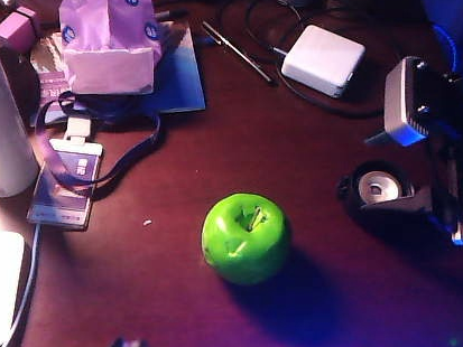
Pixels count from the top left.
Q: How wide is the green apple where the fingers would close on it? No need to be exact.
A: 3 inches
